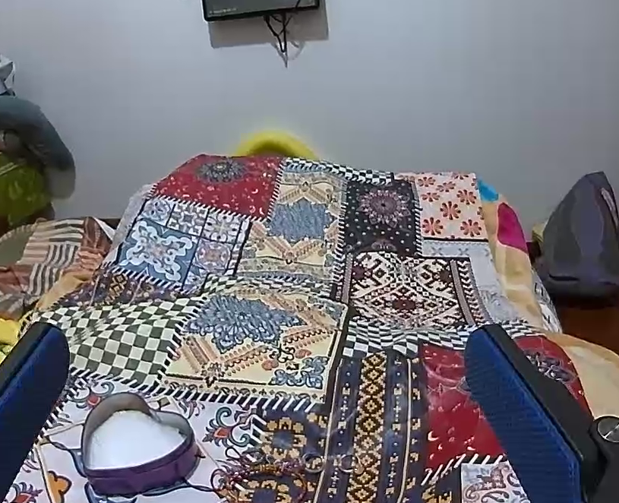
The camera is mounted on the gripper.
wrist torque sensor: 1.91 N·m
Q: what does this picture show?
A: it shows a gripper's view of a room with a patchwork-patterned cover spread out and a heart-shaped container resting on it.
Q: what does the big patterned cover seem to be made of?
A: some kind of printed fabric
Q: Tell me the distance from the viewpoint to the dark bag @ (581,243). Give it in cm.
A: 138.9 cm
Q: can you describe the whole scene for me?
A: a surface like a bed is covered with a colorful patchwork-patterned cloth, and an open heart-shaped container with something white in it sits near the front left. there's a dark bag off to the right, some piled fabric on the left, and a plain pale wall behind with the bottom of a dark screen-like thing on it. two blue and black gripper fingers poke in from the lower sides.
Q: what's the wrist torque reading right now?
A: the wrist torque is 1.91 N·m.
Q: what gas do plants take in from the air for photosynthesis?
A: plants take in carbon dioxide.
